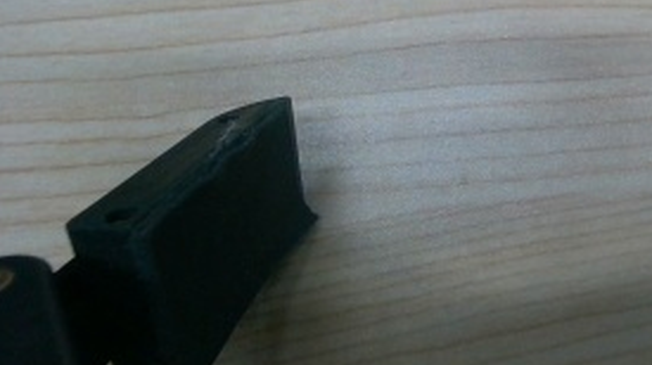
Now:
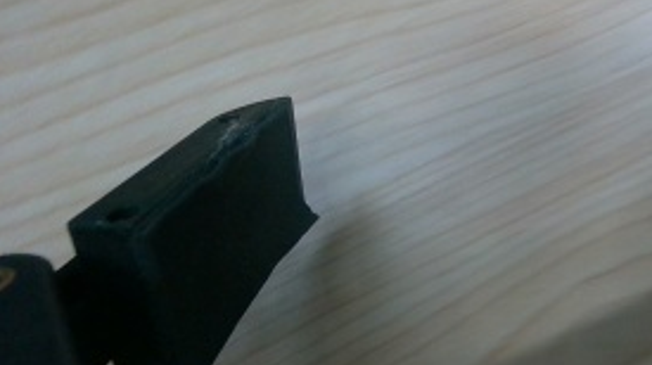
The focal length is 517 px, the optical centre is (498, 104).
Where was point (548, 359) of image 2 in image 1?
out of view
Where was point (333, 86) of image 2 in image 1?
[598, 74]
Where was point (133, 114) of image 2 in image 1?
[389, 45]
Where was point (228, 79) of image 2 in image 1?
[489, 35]
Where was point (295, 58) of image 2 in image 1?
[560, 32]
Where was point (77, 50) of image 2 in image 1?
out of view
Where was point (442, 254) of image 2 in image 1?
out of view
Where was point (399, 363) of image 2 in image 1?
out of view
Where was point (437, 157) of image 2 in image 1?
out of view
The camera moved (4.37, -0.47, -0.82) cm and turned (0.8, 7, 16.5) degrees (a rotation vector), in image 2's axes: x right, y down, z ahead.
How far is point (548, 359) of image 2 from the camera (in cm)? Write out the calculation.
Same point in image 1: out of view, so can't triangulate
Depth by eye ≈ 9.5 cm
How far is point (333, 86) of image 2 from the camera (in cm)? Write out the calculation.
Same point in image 1: (598, 74)
Lens distortion: small
With the camera's turn undone = (598, 74) rotated by (-0.8, -7, -16.5) degrees = (523, 64)
Shift in x = 523 − 333 = 190 px
Pixels from centre = 523 − 498 = 25 px
Depth = (focal length × move right − pixels from centre × move ahead) / shift = (517 × 4.37 − 25 × (-0.82)) / 190 = (2259.29 − (-20.5)) / 190 = 2279.79 / 190 = 12.0 cm
